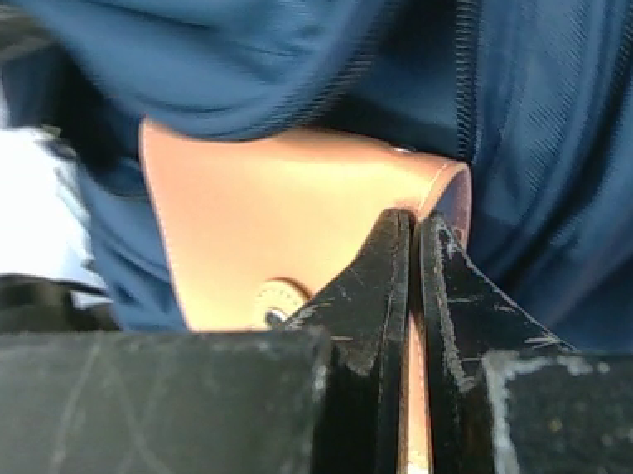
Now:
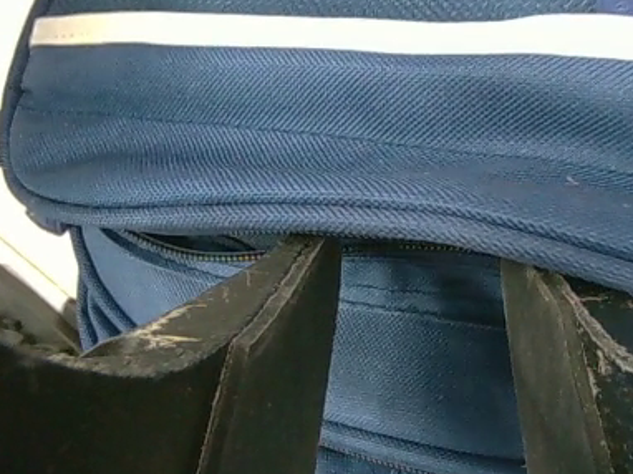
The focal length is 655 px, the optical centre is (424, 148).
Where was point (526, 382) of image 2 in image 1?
on the gripper
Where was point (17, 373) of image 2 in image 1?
on the gripper
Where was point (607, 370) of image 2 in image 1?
on the gripper
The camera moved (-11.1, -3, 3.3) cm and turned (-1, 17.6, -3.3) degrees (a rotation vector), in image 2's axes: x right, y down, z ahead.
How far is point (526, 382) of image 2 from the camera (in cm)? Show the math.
Match in image 1: it moves with the camera, so can't triangulate
Estimated depth ≈ 11.4 cm
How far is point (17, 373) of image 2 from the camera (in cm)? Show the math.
Match in image 1: it moves with the camera, so can't triangulate
Estimated depth ≈ 3.8 cm
